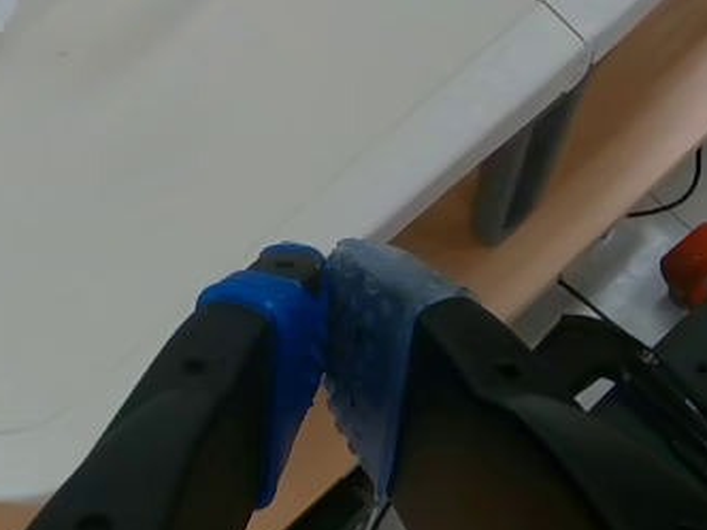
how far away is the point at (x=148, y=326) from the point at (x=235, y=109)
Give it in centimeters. 8.5 cm
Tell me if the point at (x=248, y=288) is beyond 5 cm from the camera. yes
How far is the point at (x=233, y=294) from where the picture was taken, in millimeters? 110 mm
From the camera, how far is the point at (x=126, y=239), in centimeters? 29.2 cm
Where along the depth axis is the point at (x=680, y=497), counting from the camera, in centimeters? 7.6 cm
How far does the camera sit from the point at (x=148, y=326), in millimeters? 283 mm
